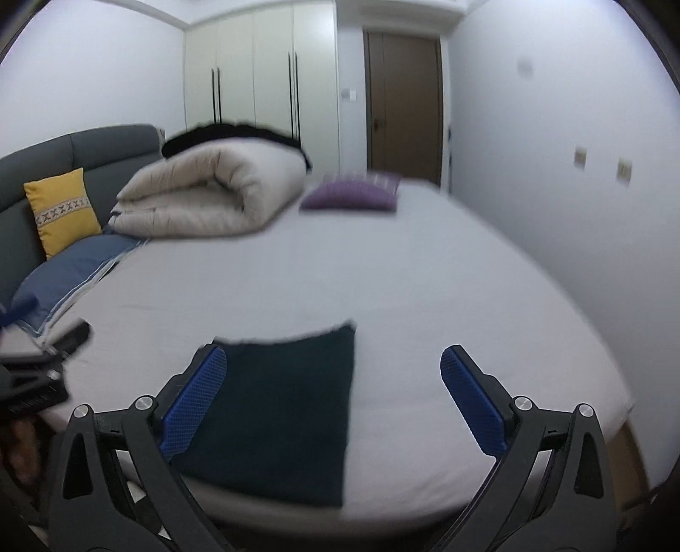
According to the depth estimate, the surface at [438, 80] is 236 cm from the camera.
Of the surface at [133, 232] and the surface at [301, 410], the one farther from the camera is the surface at [133, 232].
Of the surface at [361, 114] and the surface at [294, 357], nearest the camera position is the surface at [294, 357].
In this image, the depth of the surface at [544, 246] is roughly 125 cm.
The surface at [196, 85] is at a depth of 192 cm.
